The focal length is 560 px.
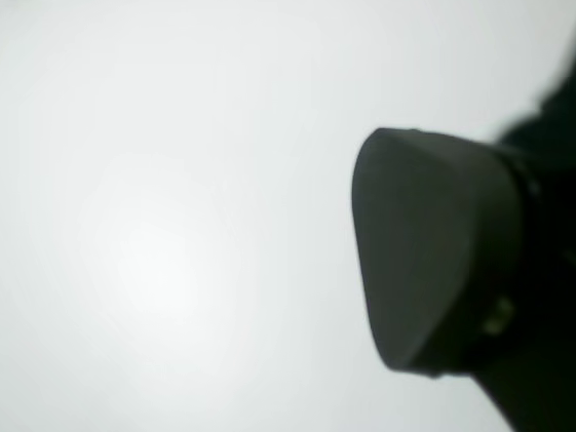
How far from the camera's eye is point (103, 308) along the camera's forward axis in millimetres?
305

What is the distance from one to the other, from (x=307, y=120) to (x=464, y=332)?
314mm

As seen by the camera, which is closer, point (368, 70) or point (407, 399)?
point (407, 399)

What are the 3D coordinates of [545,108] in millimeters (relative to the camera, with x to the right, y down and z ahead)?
(131, -57, 335)

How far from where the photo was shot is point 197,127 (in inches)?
15.83

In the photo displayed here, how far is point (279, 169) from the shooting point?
1.155 ft

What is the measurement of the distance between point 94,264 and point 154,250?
0.131ft

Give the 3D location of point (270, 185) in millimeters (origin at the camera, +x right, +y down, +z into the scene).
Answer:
(-12, -19, 345)

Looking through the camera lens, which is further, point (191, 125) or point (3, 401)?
point (191, 125)

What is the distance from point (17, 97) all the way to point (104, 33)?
11.3 centimetres

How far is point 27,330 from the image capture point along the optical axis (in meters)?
0.30

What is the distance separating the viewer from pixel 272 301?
0.29 m

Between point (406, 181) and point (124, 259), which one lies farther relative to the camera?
point (124, 259)

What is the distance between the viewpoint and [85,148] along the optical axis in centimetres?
41.9

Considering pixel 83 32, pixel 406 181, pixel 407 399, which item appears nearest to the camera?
pixel 406 181

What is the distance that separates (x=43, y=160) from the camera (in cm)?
42.2

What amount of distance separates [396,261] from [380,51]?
0.35 meters

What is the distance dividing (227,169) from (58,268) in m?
0.13

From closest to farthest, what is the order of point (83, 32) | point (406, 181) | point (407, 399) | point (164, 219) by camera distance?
point (406, 181)
point (407, 399)
point (164, 219)
point (83, 32)

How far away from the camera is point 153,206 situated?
1.167 ft

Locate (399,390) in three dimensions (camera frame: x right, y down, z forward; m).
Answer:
(0.043, 0.072, 0.245)

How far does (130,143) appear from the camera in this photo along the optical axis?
0.41 metres

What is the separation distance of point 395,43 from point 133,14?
0.28 meters
